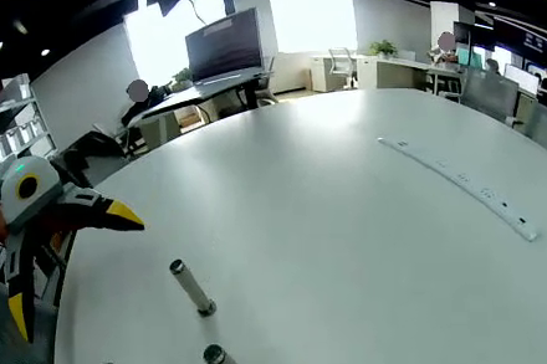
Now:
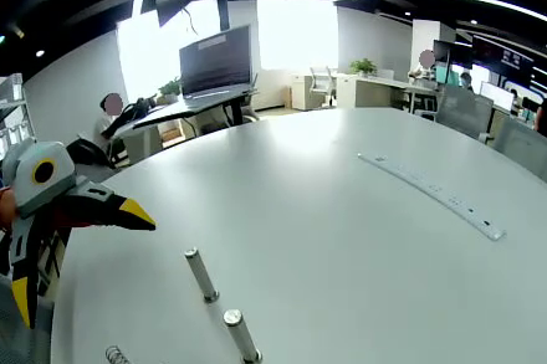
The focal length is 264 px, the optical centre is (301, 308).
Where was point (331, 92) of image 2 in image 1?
[351, 74]
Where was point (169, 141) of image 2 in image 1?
[187, 126]
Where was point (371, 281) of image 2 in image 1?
[389, 292]
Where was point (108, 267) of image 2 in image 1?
[109, 271]
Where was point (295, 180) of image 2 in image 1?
[308, 169]
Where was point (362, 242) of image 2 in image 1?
[381, 243]
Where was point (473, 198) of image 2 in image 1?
[504, 189]
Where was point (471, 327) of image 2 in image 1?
[501, 351]
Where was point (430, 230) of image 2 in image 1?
[460, 228]
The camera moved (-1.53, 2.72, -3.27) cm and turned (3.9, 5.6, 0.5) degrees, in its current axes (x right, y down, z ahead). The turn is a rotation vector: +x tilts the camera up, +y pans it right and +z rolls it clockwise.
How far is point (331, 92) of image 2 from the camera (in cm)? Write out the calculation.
In image 1: (351, 74)
Lens distortion: too large to triangulate
Depth ≈ 310.8 cm
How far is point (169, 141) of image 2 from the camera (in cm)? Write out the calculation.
In image 1: (187, 126)
Lens distortion: too large to triangulate
Depth ≈ 299.5 cm
